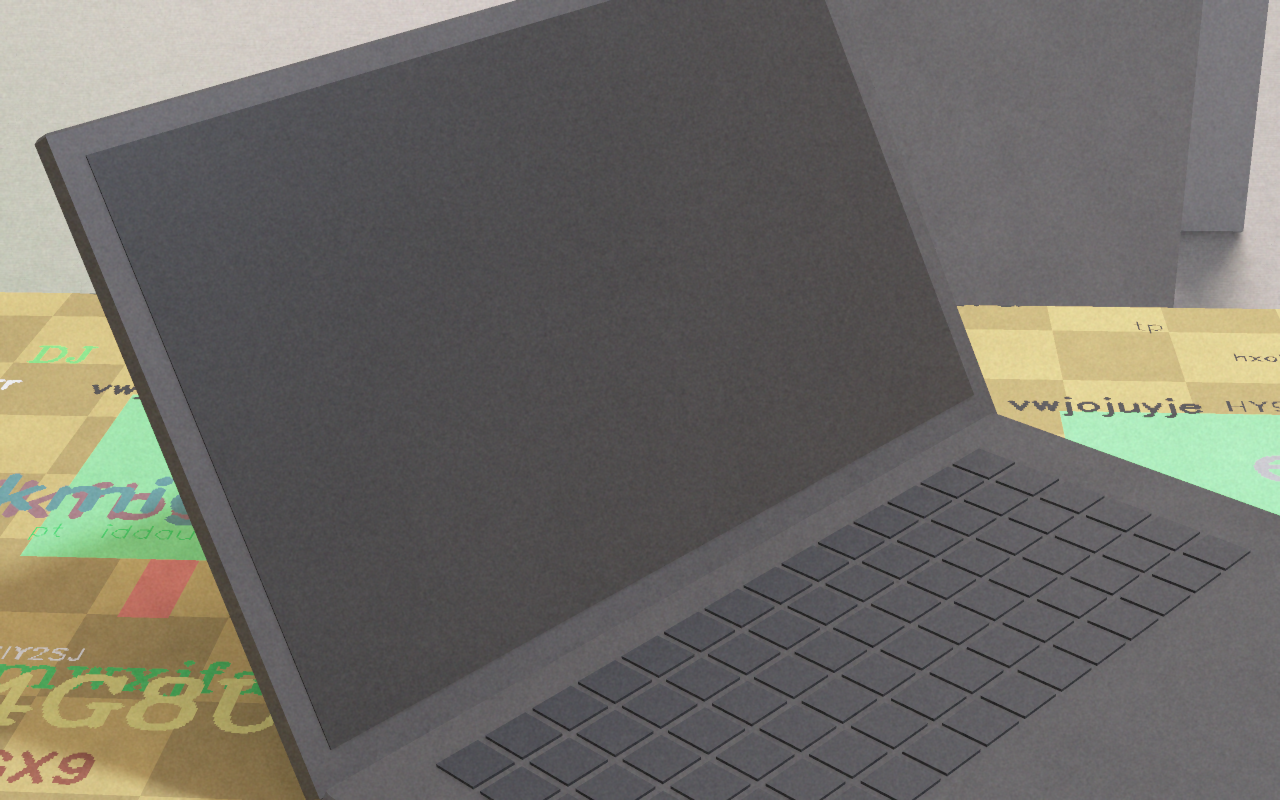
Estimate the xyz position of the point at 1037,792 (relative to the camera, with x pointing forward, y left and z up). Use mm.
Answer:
(583, -111, -110)

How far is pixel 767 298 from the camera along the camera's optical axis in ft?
2.400

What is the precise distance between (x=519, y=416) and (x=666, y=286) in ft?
0.261

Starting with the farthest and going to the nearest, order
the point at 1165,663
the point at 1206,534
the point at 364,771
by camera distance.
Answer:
the point at 1206,534
the point at 1165,663
the point at 364,771

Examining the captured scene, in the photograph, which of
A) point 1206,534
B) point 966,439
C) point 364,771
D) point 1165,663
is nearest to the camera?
point 364,771

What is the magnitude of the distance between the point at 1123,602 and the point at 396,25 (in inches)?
155.80

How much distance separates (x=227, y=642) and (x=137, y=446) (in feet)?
0.509

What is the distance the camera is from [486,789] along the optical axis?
1.930 feet

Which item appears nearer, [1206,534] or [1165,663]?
[1165,663]

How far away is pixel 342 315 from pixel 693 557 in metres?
0.149

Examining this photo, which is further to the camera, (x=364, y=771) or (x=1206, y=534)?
(x=1206, y=534)

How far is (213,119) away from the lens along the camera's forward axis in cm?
60.6

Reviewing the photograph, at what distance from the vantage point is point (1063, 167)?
2.064 metres

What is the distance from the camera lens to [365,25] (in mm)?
4477

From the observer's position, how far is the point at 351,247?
0.628 metres

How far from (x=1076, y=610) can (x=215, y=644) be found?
0.280 metres

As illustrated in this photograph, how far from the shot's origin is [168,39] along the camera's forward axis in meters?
4.417

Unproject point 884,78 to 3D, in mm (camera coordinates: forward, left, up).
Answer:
(2041, -240, 315)

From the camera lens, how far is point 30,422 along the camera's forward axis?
0.835 m

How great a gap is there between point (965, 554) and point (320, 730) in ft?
0.755

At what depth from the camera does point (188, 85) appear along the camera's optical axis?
13.523 ft

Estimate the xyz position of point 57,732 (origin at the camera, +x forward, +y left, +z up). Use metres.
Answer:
(0.641, 0.179, -0.102)
